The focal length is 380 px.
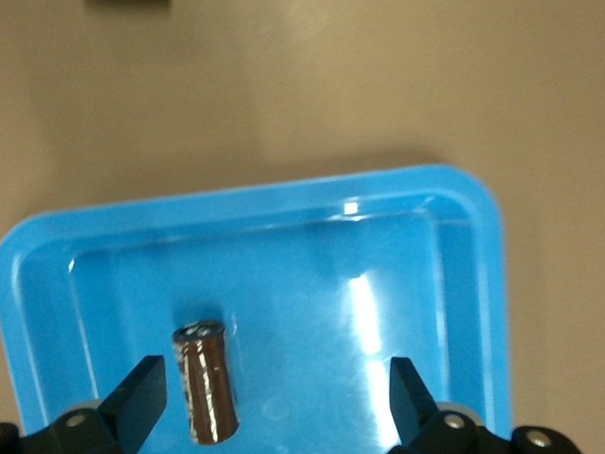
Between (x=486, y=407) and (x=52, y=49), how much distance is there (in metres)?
0.31

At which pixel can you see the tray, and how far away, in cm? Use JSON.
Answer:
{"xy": [279, 240], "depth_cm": 22.1}

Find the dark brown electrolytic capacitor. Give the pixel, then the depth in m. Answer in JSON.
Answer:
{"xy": [205, 382], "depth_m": 0.201}

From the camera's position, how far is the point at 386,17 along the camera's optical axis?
0.693 ft

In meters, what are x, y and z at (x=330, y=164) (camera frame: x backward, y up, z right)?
(-0.219, 0.036, 0.016)

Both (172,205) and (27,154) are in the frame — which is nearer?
(172,205)

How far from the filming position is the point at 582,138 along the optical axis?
0.22m

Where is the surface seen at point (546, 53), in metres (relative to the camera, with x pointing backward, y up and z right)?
(-0.216, 0.098, 0.138)

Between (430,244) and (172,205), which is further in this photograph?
(430,244)

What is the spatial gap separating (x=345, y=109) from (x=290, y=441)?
8.07 inches

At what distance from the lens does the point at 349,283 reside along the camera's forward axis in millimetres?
226

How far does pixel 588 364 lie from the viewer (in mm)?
238

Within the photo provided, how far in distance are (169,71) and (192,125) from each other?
0.103 ft

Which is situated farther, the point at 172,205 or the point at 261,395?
the point at 261,395

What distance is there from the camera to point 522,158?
222mm

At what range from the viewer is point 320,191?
0.19 meters

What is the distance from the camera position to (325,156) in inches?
8.60

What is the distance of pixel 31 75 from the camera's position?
0.21 metres

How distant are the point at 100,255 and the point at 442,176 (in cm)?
19.2
